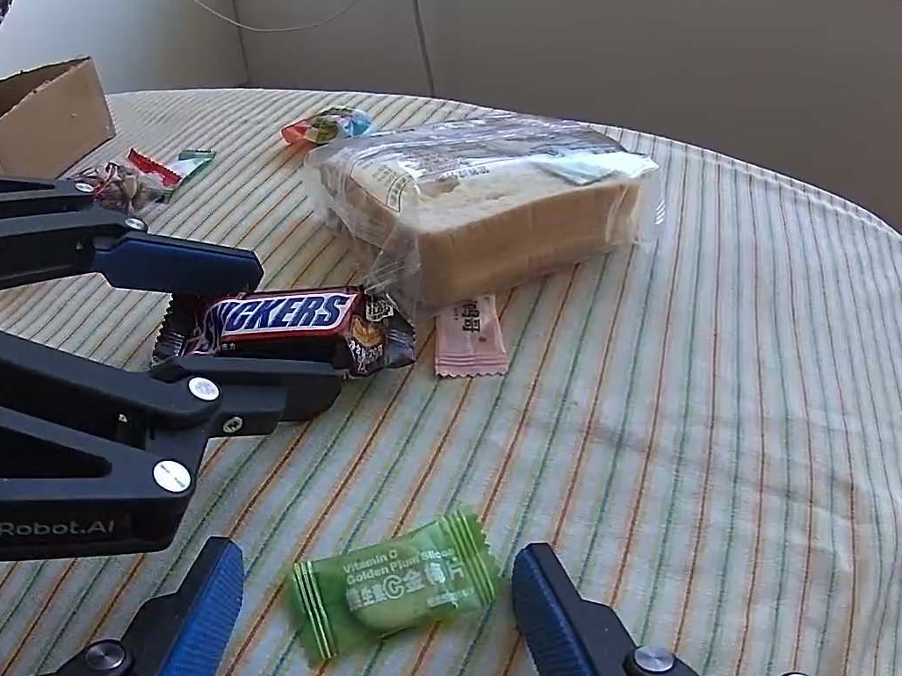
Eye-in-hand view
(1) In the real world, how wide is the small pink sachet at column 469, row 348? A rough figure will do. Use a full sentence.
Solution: To grasp the small pink sachet at column 469, row 348, the gripper must open about 2 cm.
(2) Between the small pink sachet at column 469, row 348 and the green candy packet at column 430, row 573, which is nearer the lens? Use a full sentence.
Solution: Looking at the green candy packet at column 430, row 573 and the small pink sachet at column 469, row 348, what sits nearer the lens is the green candy packet.
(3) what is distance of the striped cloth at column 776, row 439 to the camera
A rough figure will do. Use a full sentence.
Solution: From the lens, the striped cloth at column 776, row 439 is about 13 cm away.
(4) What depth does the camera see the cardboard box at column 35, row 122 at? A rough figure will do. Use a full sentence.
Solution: Along the camera's viewing axis, the cardboard box at column 35, row 122 is 25 cm out.
